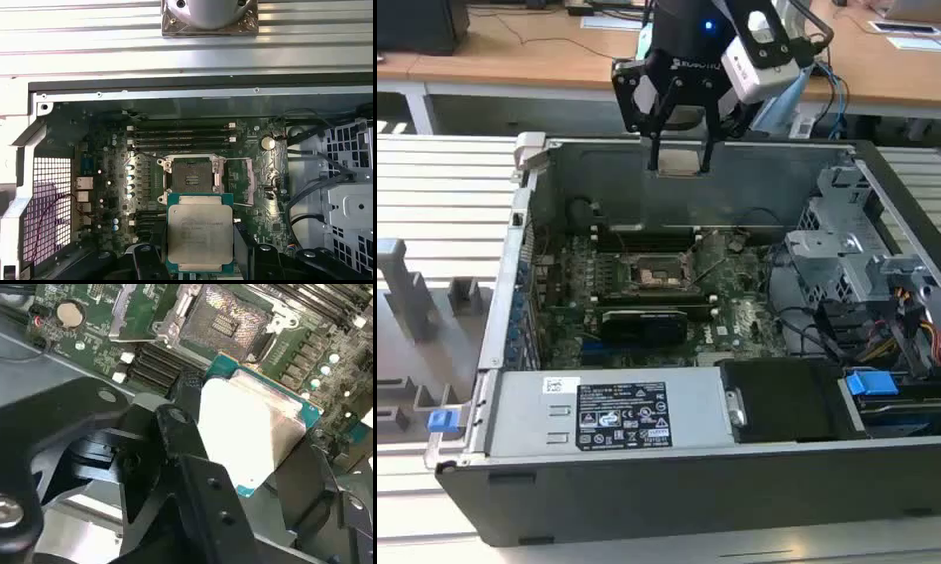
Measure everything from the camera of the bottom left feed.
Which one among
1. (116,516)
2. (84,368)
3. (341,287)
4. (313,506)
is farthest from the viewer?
(84,368)

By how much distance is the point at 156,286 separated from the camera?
0.311m

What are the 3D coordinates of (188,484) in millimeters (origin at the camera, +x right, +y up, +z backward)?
(1, -13, -82)

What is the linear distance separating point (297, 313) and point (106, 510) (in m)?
0.207

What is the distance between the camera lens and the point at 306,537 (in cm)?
11.5

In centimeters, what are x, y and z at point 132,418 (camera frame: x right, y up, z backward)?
(-1.5, 0.1, -11.1)

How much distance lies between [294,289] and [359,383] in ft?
0.340

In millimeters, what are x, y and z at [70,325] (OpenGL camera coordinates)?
(-94, 80, -331)

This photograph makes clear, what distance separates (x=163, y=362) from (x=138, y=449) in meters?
0.244

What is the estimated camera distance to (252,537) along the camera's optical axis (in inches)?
2.92

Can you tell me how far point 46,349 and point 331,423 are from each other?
0.846ft

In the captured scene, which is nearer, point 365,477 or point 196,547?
point 196,547

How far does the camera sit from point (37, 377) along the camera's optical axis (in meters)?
0.318

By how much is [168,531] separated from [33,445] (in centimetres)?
3.1

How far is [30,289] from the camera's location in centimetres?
33.3

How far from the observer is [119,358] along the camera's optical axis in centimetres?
34.7

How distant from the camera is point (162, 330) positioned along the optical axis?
12.73 inches

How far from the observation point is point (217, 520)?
74mm

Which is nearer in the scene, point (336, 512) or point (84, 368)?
point (336, 512)

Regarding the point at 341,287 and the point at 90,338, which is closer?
the point at 341,287

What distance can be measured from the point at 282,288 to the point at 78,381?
23.9 cm

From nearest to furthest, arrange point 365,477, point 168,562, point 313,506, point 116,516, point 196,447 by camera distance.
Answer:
point 168,562
point 196,447
point 313,506
point 116,516
point 365,477

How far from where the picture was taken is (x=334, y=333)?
1.034 feet
